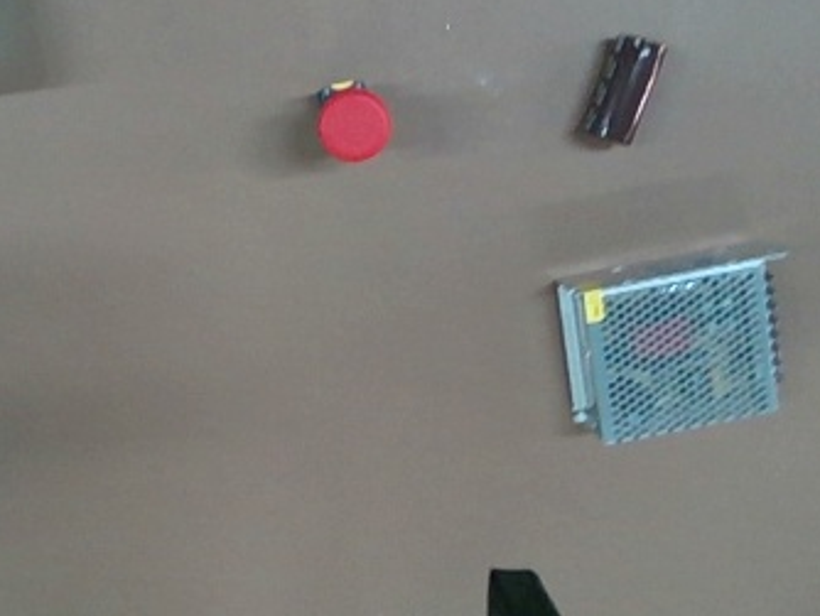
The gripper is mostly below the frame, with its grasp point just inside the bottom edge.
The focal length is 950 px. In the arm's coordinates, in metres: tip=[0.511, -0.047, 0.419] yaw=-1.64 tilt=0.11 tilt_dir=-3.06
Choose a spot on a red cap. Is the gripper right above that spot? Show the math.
Red cap: pixel (354, 116)
Going straight down, the gripper lands at: (244, 202)
Offset right in the picture ≈ 0.060 m
Offset up in the picture ≈ 0.056 m
Picture right, in the arm's axes = (cos(yaw), sin(yaw)) = (cos(-1.64), sin(-1.64)) = (-0.069, -0.998)
Picture up, in the arm's axes = (-sin(yaw), cos(yaw)) = (0.998, -0.069)
Move = offset right * picture right + offset up * picture up = 0.060 * (-0.069, -0.998) + 0.056 * (0.998, -0.069) = (0.052, -0.064) m
Goal = tip + move = (0.511, -0.047) + (0.052, -0.064) = (0.563, -0.111) m
Length of the move = sqrt(0.052^2 + (-0.064)^2) = 0.082 m
Lined up (within 0.02 m)? 0.082 >= 0.02, so no
